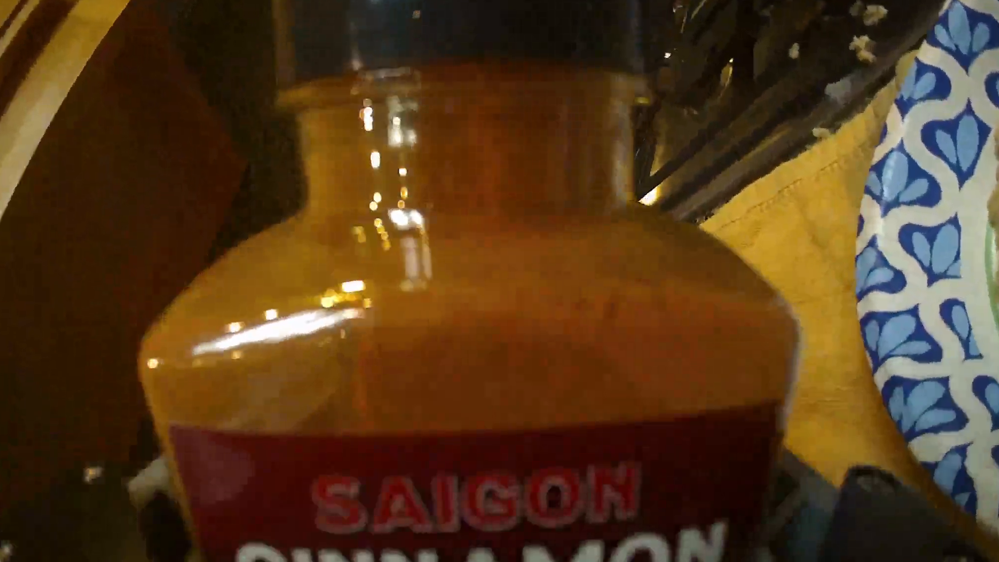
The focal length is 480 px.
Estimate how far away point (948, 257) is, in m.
0.138
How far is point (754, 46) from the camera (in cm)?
31.6
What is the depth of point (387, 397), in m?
0.049
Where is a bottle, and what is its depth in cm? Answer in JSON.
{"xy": [468, 412], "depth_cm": 5.0}
